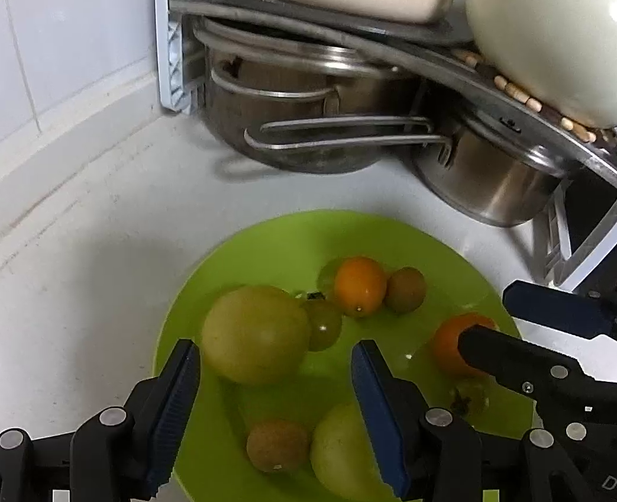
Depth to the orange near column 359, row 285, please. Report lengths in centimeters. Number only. 20.0
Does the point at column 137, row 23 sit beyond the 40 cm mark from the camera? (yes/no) no
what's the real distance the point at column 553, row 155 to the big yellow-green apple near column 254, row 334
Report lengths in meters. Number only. 0.255
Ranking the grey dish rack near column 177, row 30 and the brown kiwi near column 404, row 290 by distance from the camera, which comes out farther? grey dish rack
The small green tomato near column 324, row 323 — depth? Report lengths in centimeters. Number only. 18.7
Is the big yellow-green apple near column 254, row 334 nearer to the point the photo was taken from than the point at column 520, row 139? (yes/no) yes
